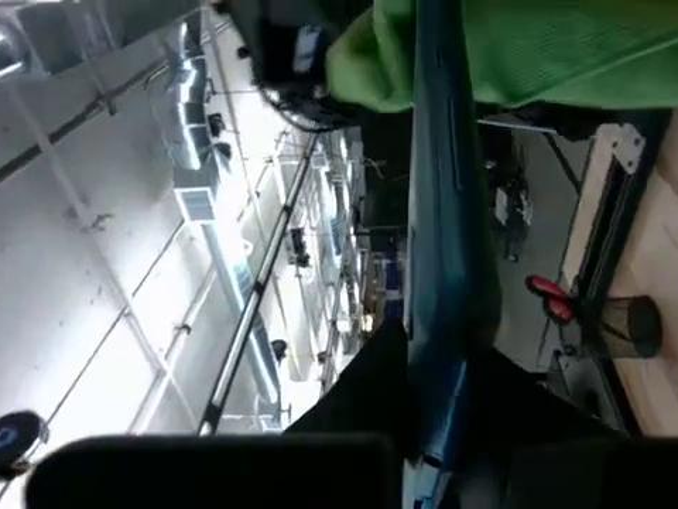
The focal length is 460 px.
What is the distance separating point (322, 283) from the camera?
5.124m

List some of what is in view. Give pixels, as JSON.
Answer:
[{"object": "cloth", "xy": [588, 57]}]

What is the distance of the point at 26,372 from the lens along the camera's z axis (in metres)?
2.800

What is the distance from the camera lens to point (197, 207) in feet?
14.017

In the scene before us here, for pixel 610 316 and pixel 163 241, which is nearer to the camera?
pixel 610 316

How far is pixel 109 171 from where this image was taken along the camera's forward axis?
3525mm

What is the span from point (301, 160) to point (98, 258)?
7.926ft

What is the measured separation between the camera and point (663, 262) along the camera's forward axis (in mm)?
538

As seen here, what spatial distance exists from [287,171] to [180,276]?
167.2 cm

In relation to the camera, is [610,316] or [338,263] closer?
[610,316]

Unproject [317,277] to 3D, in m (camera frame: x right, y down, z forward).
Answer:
(-0.231, 0.260, 5.131)

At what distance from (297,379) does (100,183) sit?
294.4 cm

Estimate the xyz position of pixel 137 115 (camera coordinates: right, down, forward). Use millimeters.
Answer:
(-1614, -1123, 3841)

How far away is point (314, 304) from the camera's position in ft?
16.943

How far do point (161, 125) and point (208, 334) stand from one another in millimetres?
1976

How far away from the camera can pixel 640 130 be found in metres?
0.542

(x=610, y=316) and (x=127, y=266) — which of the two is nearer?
(x=610, y=316)

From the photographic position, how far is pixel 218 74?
4.582 metres
